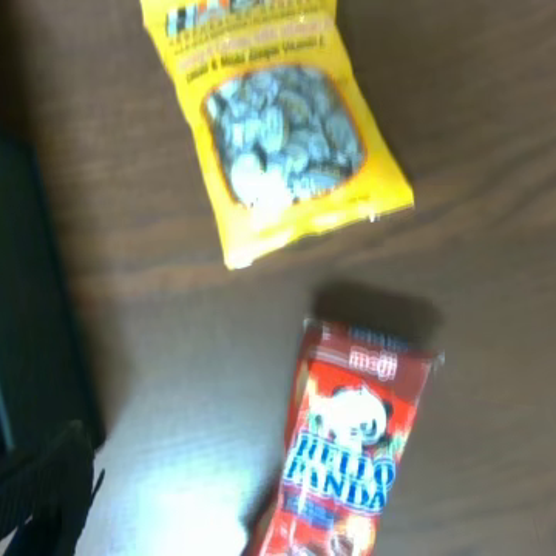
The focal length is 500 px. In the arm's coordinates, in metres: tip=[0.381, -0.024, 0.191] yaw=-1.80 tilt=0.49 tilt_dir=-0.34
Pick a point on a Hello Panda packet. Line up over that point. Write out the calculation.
Hello Panda packet: pixel (362, 372)
Spot straight below the gripper: (312, 364)
Gap right in the image ≈ 0.025 m
Gap up in the image ≈ -0.005 m
Image right, in the arm's axes = (cos(yaw), sin(yaw)) = (cos(-1.80), sin(-1.80)) = (-0.227, -0.974)
Image up, in the arm's axes = (-sin(yaw), cos(yaw)) = (0.974, -0.227)
Move = gap right * image right + gap up * image up = 0.025 * (-0.227, -0.974) + (-0.005) * (0.974, -0.227) = (-0.011, -0.023) m
Goal = tip + move = (0.381, -0.024) + (-0.011, -0.023) = (0.370, -0.047) m
Length of the move = sqrt((-0.011)^2 + (-0.023)^2) = 0.025 m
Lined up to begin with (within 0.02 m)? 0.025 >= 0.02, so no
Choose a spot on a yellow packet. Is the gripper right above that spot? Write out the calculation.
Yellow packet: pixel (305, 176)
Spot straight below the gripper: (312, 364)
Gap right in the image ≈ -0.004 m
Gap up in the image ≈ 0.098 m
Image right, in the arm's axes = (cos(yaw), sin(yaw)) = (cos(-1.80), sin(-1.80)) = (-0.227, -0.974)
Image up, in the arm's axes = (-sin(yaw), cos(yaw)) = (0.974, -0.227)
Move = gap right * image right + gap up * image up = -0.004 * (-0.227, -0.974) + 0.098 * (0.974, -0.227) = (0.096, -0.018) m
Goal = tip + move = (0.381, -0.024) + (0.096, -0.018) = (0.477, -0.042) m
Length of the move = sqrt(0.096^2 + (-0.018)^2) = 0.098 m
Lined up (within 0.02 m)? 0.098 >= 0.02, so no
